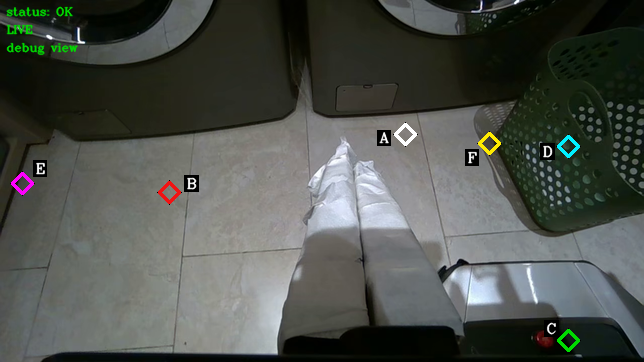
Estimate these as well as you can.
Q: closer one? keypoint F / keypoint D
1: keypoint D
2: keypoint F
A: 1
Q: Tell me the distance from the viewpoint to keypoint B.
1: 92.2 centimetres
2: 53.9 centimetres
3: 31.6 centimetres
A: 1
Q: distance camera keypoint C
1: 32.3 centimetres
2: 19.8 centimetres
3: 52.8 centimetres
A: 3
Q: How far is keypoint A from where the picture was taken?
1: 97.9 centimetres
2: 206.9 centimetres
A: 1
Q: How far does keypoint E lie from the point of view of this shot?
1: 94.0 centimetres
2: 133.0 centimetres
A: 1
